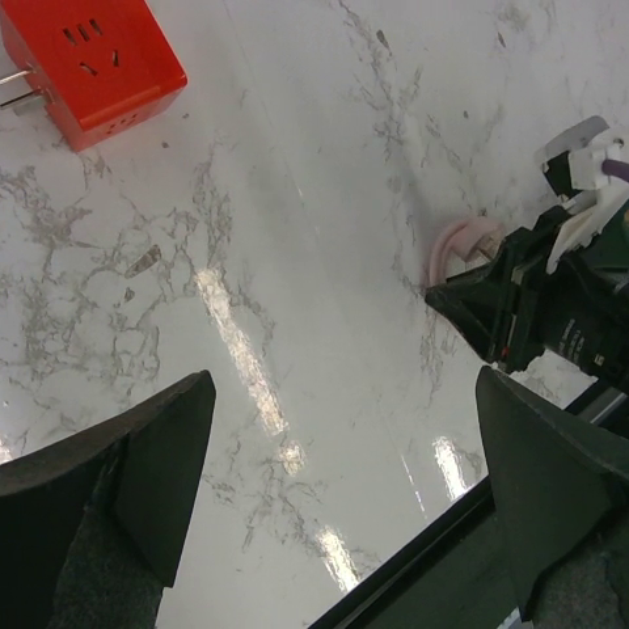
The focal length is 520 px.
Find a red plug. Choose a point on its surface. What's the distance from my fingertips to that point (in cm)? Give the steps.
Where the fingertips would meet: at (342, 380), depth ≈ 14.9 cm
Red plug: at (95, 59), depth ≈ 23.3 cm
Forward = object depth - fingertip depth = 23.3 - 14.9 = 8.4 cm
Right of the fingertips ≈ -11.4 cm
Down from the fingertips ≈ -13.6 cm
Total distance = sqrt(forward^2 + right^2 + down^2) = sqrt(8.4^2 + (-11.4)^2 + (-13.6)^2) = 19.6 cm
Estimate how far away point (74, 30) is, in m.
0.227
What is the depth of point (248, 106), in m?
0.333
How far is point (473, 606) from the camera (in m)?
0.481
